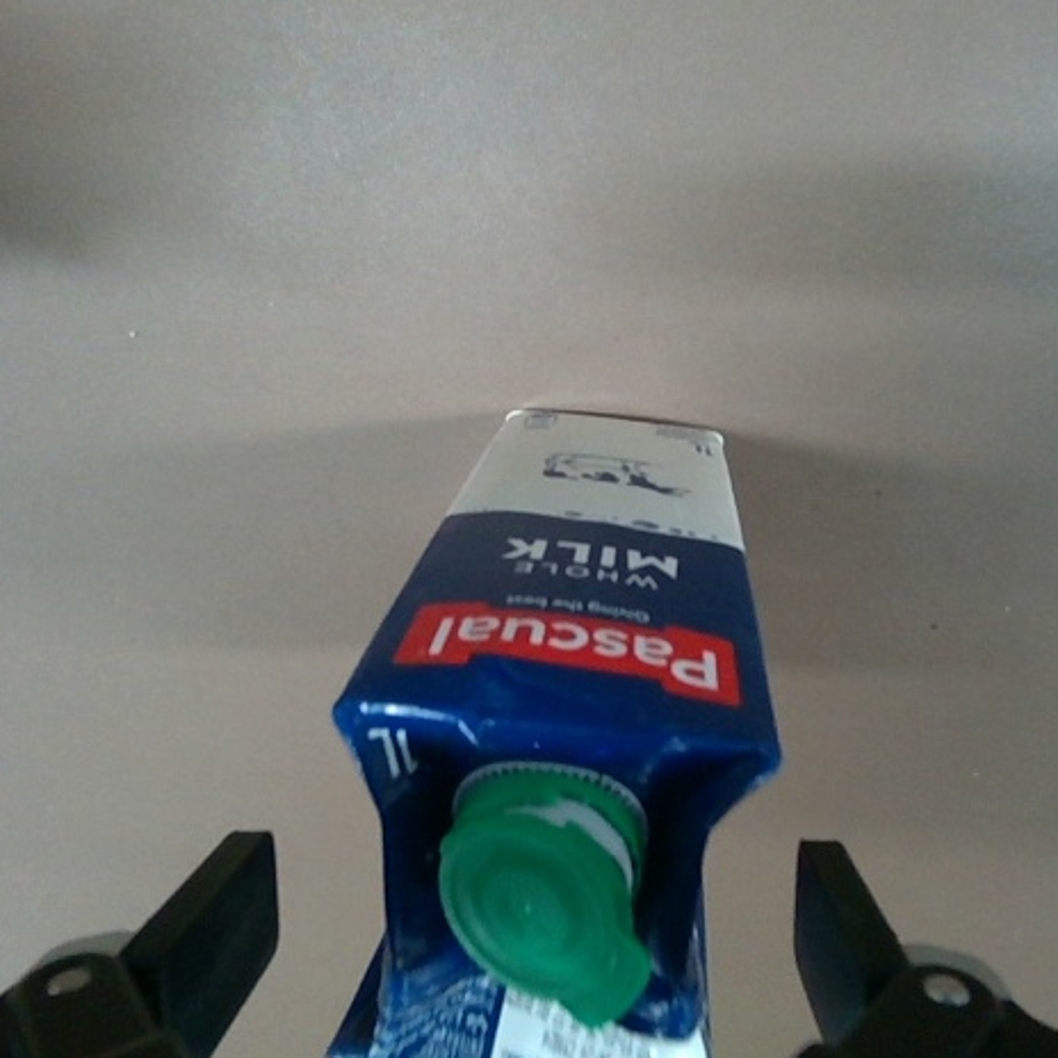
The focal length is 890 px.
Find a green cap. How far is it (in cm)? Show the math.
Position in the image: (543, 847)
Edges: (544, 764), (544, 995)
Apparent size = 995 - 764 = 231 px
True size ≈ 3.1 cm
Depth = focal length * true size / apparent size = 890 * 3.1 / 231 = 11.9 cm
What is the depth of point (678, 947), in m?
0.131
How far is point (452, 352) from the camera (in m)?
0.300
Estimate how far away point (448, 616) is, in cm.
15.0
